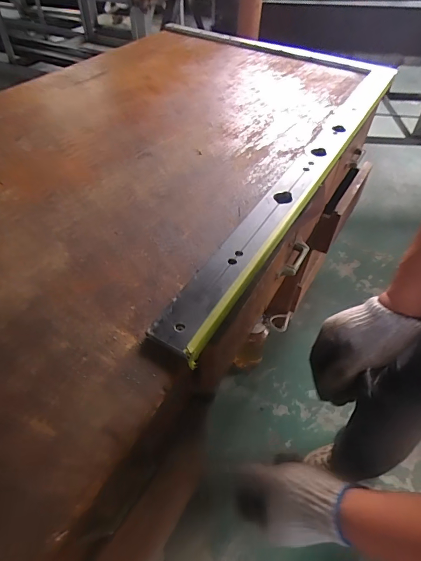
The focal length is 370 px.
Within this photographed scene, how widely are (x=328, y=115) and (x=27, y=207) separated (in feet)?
1.799

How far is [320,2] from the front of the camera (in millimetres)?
1494

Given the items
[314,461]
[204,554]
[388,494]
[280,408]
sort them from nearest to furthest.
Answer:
[388,494] < [204,554] < [314,461] < [280,408]

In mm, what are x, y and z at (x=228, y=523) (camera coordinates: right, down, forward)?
(44, 588, 891)

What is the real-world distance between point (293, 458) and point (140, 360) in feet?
2.730

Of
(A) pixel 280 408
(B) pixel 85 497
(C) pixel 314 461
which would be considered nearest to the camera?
(B) pixel 85 497

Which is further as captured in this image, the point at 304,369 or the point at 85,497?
the point at 304,369

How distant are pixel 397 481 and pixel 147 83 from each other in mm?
1152

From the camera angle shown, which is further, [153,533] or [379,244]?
[379,244]

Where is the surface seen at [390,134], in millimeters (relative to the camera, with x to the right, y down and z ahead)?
(920, -747, 1885)

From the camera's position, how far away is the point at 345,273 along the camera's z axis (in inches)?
57.93

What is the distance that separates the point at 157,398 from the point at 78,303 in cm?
13.2

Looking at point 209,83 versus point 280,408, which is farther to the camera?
point 280,408

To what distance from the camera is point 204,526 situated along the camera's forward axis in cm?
88.2

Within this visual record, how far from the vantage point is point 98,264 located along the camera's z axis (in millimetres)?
408

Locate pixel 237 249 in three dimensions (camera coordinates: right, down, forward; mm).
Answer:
(30, -35, 416)

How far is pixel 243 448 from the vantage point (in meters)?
1.003

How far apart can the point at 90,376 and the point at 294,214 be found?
30.7cm

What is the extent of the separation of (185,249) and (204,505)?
754 millimetres

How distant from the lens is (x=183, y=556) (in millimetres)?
843

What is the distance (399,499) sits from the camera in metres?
0.330

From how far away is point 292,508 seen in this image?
37.3 centimetres

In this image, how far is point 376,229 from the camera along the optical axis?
1.612 meters
